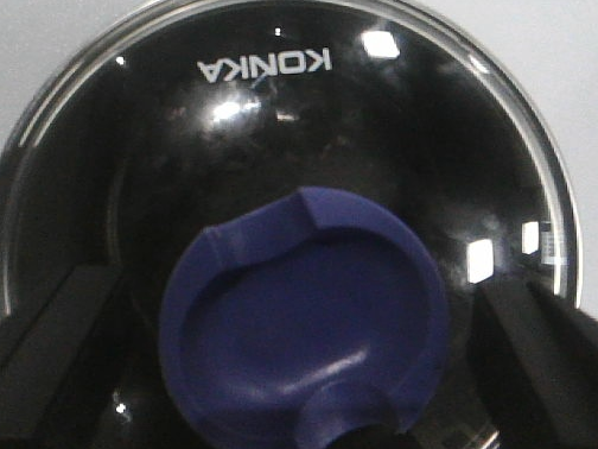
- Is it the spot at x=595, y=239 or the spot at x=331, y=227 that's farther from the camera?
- the spot at x=595, y=239
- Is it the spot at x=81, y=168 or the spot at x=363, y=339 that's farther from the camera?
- the spot at x=81, y=168
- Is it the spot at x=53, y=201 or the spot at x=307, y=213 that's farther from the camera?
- the spot at x=53, y=201
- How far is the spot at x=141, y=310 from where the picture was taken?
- 16.7 centimeters
